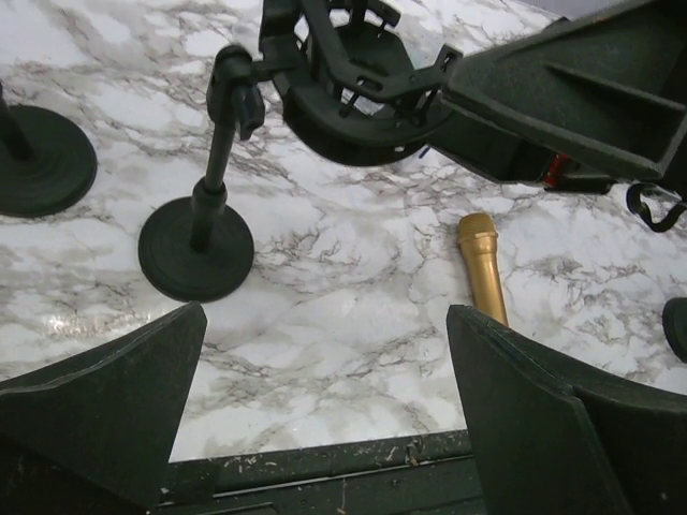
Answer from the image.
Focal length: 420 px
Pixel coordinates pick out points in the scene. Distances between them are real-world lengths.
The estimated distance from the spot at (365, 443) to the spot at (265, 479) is 10.6 centimeters.
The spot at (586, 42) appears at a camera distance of 14.7 centimeters.
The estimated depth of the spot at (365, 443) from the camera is 43.5 centimeters.
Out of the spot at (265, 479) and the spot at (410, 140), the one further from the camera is the spot at (265, 479).
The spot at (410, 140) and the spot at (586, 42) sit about 7.6 centimeters from each other.
